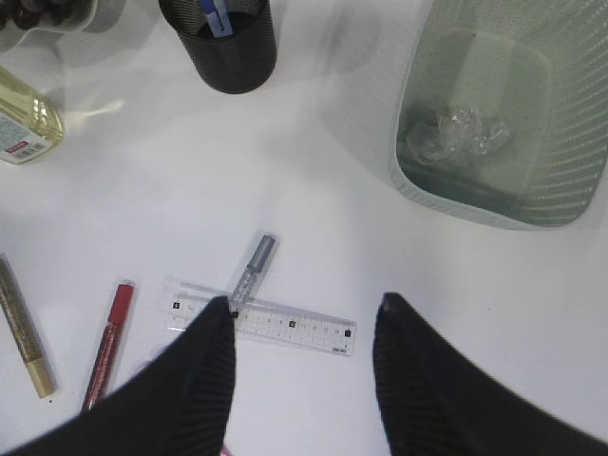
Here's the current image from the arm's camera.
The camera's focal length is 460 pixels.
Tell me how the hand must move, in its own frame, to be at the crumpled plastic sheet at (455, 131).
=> Right 14 centimeters, down 3 centimeters and forward 29 centimeters.
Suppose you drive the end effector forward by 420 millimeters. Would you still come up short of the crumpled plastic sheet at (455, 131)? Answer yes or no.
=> No.
